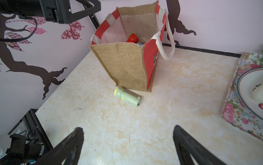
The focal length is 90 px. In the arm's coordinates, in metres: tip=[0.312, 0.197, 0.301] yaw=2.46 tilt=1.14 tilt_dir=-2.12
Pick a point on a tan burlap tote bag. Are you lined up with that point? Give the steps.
Tan burlap tote bag: at (125, 64)
Spot straight below the gripper: (152, 148)
Error right in the picture: about -0.045 m
Error up in the picture: about 0.214 m
Picture right, in the arm's axes = (cos(yaw), sin(yaw)) = (cos(2.46), sin(2.46)) = (-0.777, 0.630)
Picture up, in the arm's axes = (-sin(yaw), cos(yaw)) = (-0.630, -0.777)
Move = error right * picture right + error up * picture up = -0.045 * (-0.777, 0.630) + 0.214 * (-0.630, -0.777) = (-0.100, -0.195) m
New position = tip + move = (0.312, 0.197) + (-0.100, -0.195) = (0.212, 0.002) m
Distance to move = sqrt((-0.100)^2 + (-0.195)^2) = 0.219 m
Lined up (within 0.02 m)? 0.219 >= 0.02, so no
